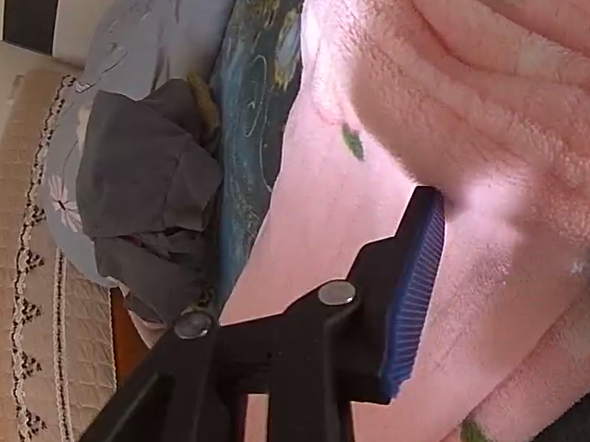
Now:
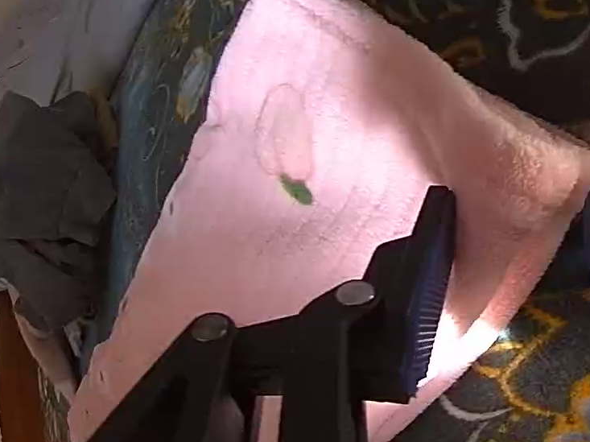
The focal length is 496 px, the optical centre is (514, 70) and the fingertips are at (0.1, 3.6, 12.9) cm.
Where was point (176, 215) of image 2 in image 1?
[277, 192]
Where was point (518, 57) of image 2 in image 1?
out of view
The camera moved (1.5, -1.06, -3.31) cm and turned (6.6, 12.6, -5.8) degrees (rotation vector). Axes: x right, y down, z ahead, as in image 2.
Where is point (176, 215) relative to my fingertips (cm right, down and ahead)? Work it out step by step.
Same point in image 1: (277, 192)
Lens distortion: too large to triangulate
Estimated depth ≈ 21.7 cm
Right of the camera ≈ -18.6 cm
Down from the camera ≈ 7.9 cm
Offset = (right, down, depth) − fingertips = (-18.6, 7.9, 21.7) − (0.1, 3.6, 12.9) = (-18.7, 4.3, 8.8) cm
Between the fingers? no
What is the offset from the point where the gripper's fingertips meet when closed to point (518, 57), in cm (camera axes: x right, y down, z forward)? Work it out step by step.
Same point in image 1: out of view, so can't triangulate
Estimated depth ≈ 17.5 cm
Right of the camera = (x − centre x) × depth ÷ focal length = (518 − 514) × 17.5 ÷ 496 = 0.1 cm
Down from the camera = (y − centre y) × depth ÷ focal length = (57 − 70) × 17.5 ÷ 496 = -0.5 cm
Offset = (right, down, depth) − fingertips = (0.1, -0.5, 17.5) − (0.1, 3.6, 12.9) = (0.0, -4.1, 4.6) cm
Between the fingers? no
